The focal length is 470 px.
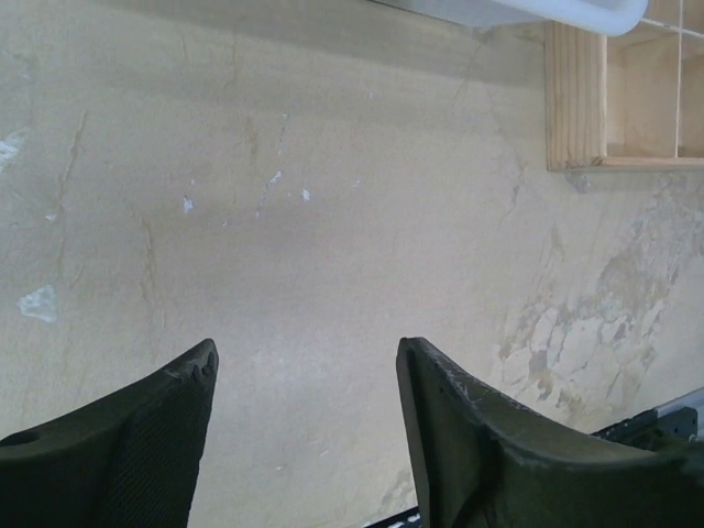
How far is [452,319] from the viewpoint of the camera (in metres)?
0.36

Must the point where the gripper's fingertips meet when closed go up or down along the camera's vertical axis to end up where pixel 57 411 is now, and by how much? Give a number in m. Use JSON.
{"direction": "down", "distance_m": 0.046}

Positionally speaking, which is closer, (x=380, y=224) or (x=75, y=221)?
(x=75, y=221)

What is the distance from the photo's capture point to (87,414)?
0.278ft

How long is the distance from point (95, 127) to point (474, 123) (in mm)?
257

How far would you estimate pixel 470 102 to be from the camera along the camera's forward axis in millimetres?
354

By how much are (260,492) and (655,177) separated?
0.48m

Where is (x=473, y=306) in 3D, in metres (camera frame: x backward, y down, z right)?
(-0.370, 0.033, 0.094)

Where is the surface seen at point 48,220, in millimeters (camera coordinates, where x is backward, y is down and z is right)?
(-219, -21, -144)

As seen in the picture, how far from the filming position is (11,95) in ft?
0.69

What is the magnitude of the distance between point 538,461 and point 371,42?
0.30 meters

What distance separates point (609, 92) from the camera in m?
0.44

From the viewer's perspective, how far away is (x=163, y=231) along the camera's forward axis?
24.7 cm

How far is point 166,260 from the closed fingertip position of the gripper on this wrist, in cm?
13.6

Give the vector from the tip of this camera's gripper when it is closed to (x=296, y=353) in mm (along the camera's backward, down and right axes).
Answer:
(-144, 29, -24)

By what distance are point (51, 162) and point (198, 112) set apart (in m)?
0.08

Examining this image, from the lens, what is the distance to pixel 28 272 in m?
0.22

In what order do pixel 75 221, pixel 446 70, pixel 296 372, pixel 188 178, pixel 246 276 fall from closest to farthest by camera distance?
pixel 75 221 < pixel 188 178 < pixel 246 276 < pixel 296 372 < pixel 446 70

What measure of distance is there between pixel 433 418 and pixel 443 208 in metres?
0.25

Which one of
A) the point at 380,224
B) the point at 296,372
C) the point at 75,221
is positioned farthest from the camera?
the point at 380,224

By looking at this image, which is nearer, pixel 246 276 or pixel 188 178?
pixel 188 178

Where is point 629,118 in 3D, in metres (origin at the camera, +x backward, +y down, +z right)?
(-0.446, -0.136, 0.260)

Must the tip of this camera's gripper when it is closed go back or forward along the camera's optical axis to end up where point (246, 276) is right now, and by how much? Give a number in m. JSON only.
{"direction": "forward", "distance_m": 0.124}

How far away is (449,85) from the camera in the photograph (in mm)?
342

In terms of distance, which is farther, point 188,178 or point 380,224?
point 380,224

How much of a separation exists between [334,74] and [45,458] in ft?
0.91

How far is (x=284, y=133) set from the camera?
0.914 feet
